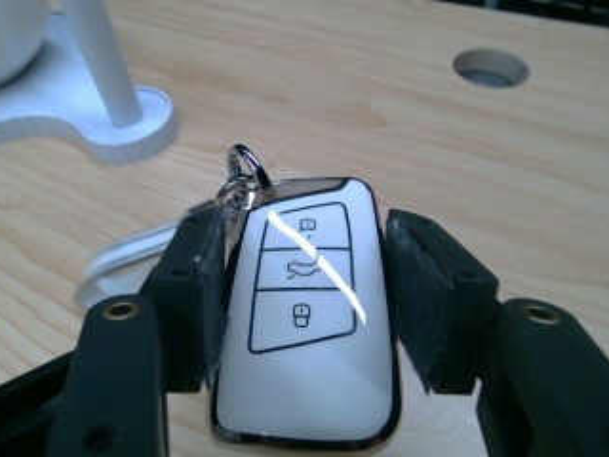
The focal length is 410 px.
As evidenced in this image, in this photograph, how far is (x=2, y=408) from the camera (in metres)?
0.059

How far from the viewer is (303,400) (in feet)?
0.266

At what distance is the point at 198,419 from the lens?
6.05 inches

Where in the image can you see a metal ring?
(242,172)

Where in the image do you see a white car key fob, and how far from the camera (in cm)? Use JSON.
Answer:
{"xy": [301, 379], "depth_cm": 8.4}

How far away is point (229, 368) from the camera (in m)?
0.085

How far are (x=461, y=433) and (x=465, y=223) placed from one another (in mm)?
99

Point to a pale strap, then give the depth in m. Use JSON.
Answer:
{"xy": [126, 258], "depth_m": 0.198}

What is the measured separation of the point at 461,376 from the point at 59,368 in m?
0.072

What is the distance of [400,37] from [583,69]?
0.409ft

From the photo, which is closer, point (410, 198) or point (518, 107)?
point (410, 198)

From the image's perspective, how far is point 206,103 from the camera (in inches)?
10.81

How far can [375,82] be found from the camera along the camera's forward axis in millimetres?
287

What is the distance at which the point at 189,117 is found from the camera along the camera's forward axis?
0.266 m

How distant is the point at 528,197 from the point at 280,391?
0.626ft

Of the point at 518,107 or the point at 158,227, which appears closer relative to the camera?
the point at 158,227

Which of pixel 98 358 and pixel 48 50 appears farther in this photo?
pixel 48 50

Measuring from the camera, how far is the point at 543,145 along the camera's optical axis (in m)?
0.247

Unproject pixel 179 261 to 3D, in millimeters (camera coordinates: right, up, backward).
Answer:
(-24, -6, -77)

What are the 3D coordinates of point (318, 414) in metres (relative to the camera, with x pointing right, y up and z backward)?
(0.003, -0.036, -0.080)
